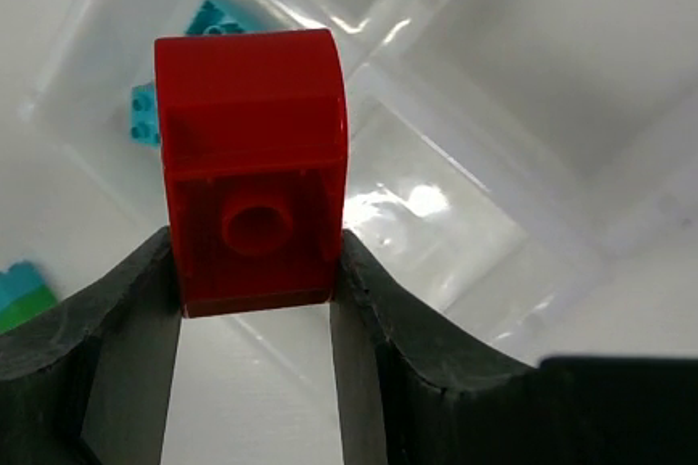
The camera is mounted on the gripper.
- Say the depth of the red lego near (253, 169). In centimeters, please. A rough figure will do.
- 11 centimeters
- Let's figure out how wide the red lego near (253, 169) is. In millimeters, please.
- 31 millimeters
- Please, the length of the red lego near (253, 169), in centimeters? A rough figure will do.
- 6 centimeters
